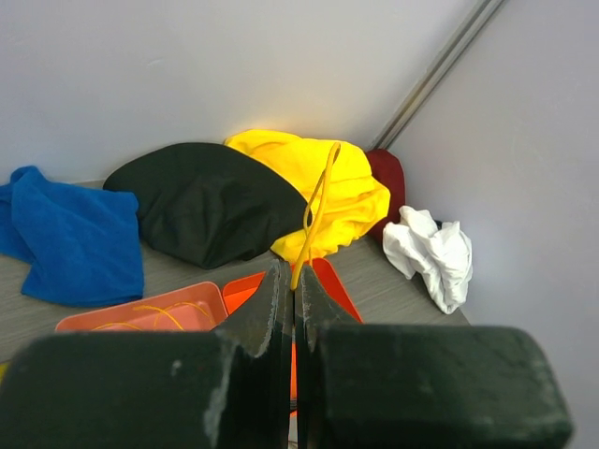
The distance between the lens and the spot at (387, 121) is 798 millimeters.
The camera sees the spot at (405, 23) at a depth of 577 millimeters.
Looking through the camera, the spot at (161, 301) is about 458 millimeters away.
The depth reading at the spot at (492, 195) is 671 millimeters.
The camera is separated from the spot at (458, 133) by 703 millimeters.
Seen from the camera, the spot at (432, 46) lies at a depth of 653 millimeters.
